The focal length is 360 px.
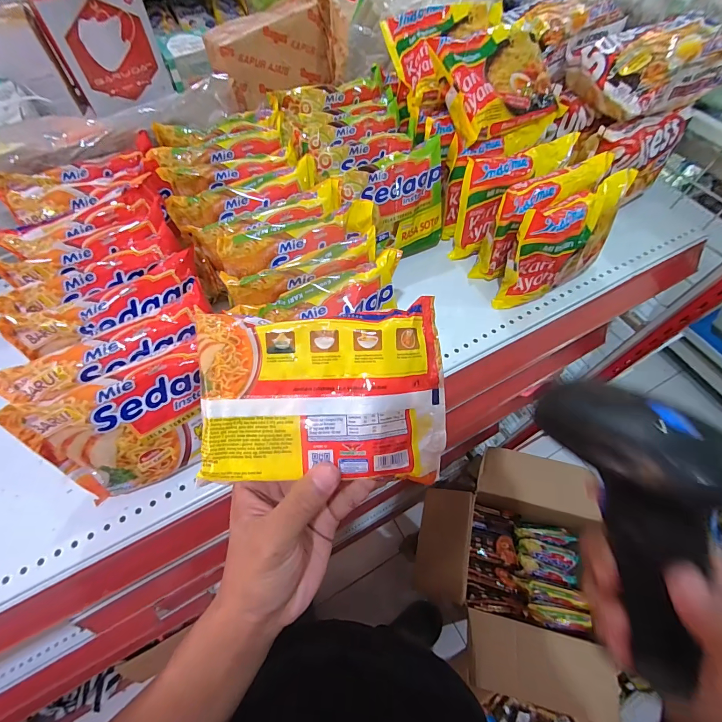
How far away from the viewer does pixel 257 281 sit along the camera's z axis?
28.2cm

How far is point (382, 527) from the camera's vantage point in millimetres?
1319

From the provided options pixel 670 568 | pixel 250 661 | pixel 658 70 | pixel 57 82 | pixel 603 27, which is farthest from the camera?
pixel 57 82

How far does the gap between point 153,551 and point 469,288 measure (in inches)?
16.02

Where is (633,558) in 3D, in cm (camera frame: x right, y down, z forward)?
(14.6, 10.7, 19.5)

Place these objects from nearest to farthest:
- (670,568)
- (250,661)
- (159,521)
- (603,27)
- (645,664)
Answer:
1. (670,568)
2. (645,664)
3. (250,661)
4. (159,521)
5. (603,27)

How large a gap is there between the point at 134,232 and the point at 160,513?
9.60 inches

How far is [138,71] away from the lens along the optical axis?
54.3 cm

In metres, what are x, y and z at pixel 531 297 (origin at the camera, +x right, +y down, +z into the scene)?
(0.183, -0.068, 0.396)

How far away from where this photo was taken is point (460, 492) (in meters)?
0.84

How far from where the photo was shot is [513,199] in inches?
13.41

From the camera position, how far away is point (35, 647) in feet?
1.71

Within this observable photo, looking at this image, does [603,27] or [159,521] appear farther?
[603,27]

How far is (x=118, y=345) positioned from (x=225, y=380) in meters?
0.12

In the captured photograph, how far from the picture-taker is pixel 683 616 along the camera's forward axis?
0.549ft

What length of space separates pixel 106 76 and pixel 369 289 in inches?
22.64

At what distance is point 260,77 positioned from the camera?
45.5 cm

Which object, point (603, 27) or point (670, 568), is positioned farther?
point (603, 27)

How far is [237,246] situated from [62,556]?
0.28 meters

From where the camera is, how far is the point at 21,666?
1.692 feet

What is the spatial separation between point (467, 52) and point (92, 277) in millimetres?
420

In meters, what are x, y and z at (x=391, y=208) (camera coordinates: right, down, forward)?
(0.032, -0.163, 0.389)

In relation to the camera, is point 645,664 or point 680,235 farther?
point 680,235
